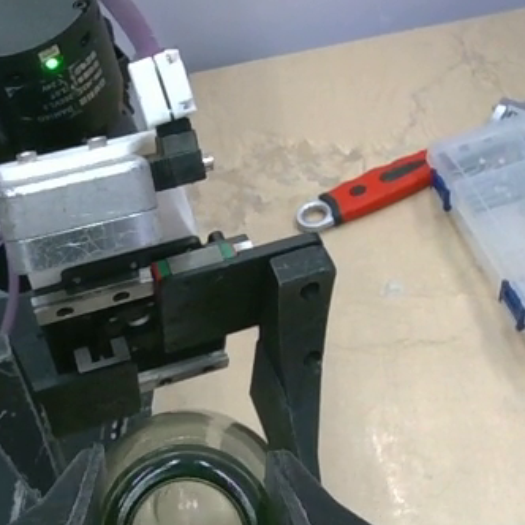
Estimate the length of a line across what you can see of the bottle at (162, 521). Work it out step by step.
Actual size ≈ 2.3 cm
Edges: (101, 521), (269, 521)
Apparent size = 269 - 101 = 168 px
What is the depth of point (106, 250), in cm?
19.0
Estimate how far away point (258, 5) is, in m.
0.730
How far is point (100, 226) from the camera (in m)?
0.187
